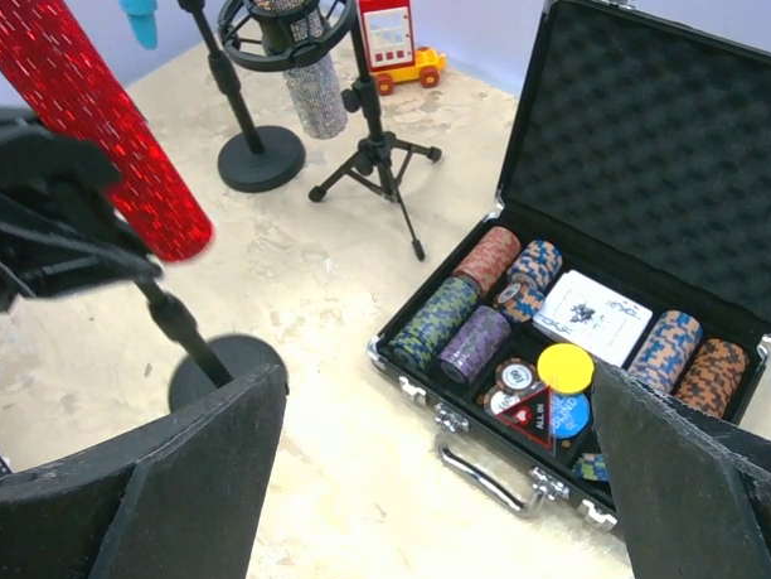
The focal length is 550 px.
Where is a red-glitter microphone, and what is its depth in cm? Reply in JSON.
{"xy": [28, 34], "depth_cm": 22.6}
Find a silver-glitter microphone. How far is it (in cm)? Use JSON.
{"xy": [314, 87], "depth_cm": 41.4}
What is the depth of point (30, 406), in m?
0.529
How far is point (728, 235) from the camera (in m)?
0.471
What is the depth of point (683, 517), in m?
0.095
